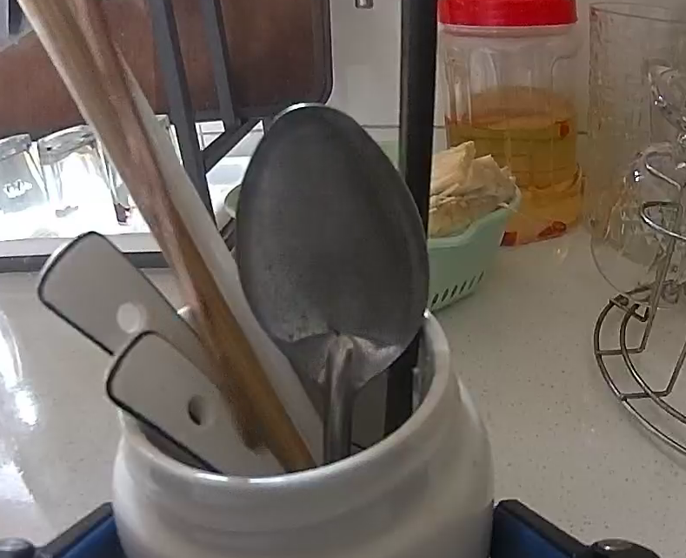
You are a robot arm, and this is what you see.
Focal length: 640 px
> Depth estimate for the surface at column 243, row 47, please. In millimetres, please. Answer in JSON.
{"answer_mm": 445}
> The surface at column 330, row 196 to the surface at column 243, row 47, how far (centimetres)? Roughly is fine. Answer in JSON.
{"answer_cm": 38}
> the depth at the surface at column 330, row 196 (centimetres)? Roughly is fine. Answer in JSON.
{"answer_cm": 10}
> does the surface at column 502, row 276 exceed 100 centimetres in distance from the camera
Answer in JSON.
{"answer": false}
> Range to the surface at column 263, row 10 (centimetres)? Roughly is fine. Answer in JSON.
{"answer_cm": 43}
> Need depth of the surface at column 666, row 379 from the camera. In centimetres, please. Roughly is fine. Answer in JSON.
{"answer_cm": 30}
